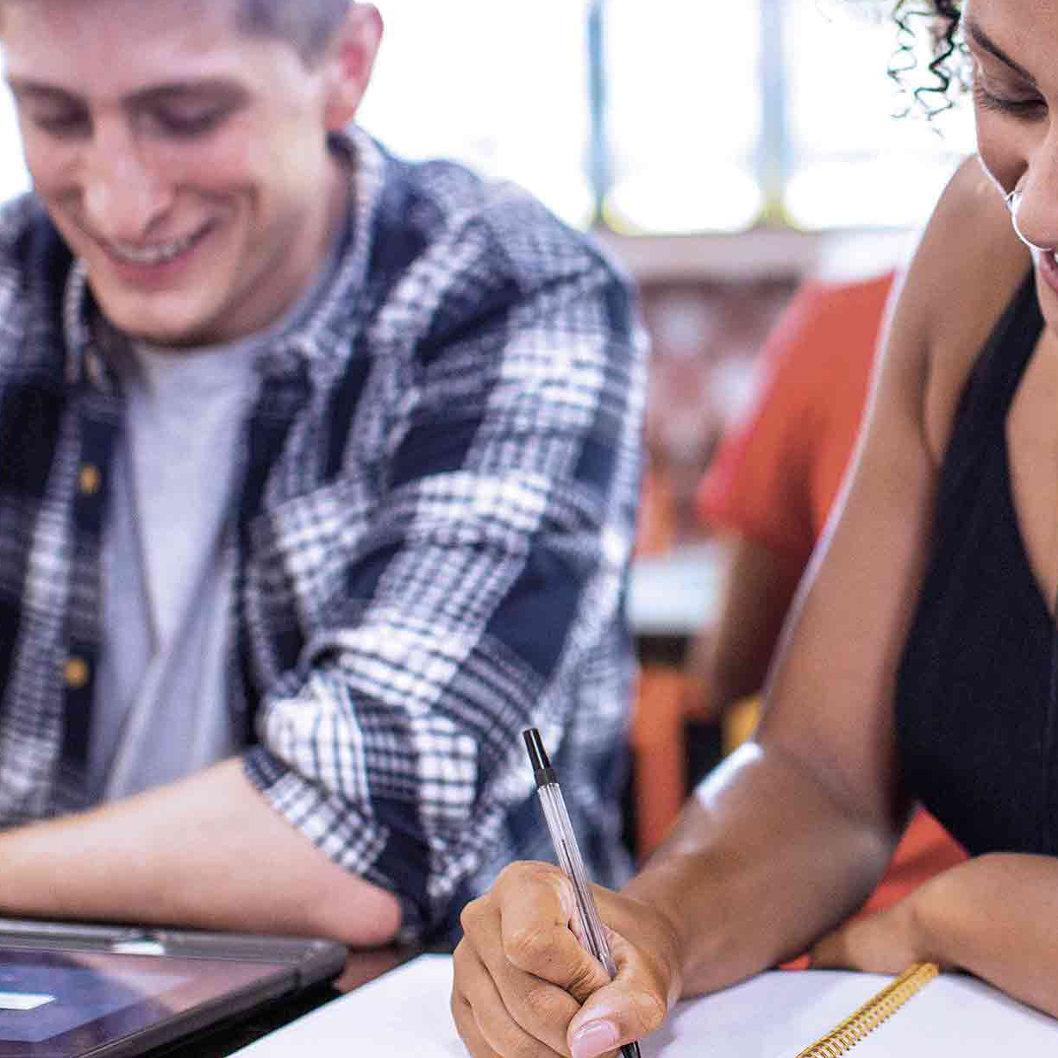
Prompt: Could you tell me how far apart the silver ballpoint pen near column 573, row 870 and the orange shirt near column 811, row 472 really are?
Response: about 2.8 ft

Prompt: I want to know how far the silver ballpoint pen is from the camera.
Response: about 4.1 ft

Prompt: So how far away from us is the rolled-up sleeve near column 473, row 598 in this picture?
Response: about 5.2 ft

